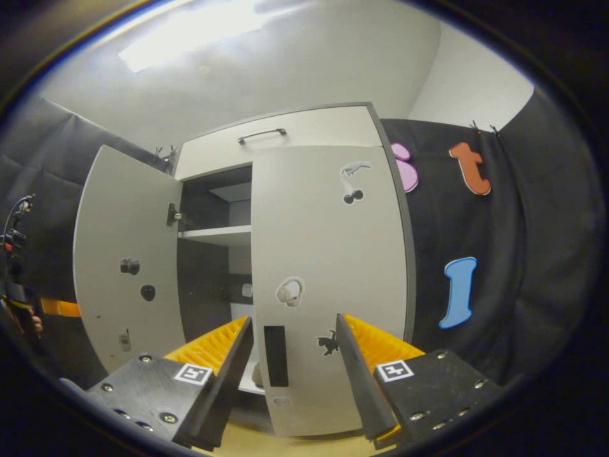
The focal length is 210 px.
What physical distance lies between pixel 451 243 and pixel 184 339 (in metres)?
0.882

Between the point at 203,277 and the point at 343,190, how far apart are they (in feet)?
1.544

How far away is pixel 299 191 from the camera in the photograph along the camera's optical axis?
34.5 centimetres

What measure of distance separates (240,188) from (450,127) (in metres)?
0.962

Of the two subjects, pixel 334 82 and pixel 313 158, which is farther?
pixel 334 82

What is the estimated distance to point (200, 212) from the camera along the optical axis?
0.539 m

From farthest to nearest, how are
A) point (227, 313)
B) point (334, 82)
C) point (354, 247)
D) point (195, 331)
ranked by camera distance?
point (334, 82)
point (227, 313)
point (195, 331)
point (354, 247)

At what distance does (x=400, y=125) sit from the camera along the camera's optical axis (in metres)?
0.716

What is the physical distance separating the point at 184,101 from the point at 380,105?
66.19 inches

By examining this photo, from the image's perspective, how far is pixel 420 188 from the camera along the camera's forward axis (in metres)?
0.637

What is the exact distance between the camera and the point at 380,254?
0.312m

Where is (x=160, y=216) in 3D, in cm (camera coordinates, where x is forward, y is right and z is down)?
(38.4, -32.7, -3.3)

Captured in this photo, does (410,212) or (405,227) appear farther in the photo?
(410,212)

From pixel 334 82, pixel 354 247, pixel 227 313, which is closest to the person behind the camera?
pixel 354 247

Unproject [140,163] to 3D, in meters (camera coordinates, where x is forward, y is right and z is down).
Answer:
(0.305, -0.339, -0.158)

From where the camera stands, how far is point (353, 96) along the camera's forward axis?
138.2cm

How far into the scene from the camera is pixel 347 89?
1296mm

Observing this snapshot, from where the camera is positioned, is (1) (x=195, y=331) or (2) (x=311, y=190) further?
(1) (x=195, y=331)

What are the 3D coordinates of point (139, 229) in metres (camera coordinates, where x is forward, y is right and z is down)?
(0.317, -0.332, 0.000)

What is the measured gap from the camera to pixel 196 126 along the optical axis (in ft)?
4.715

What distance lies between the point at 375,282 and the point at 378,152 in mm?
273

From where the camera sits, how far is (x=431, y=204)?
621 mm

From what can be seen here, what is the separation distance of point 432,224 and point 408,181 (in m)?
0.190
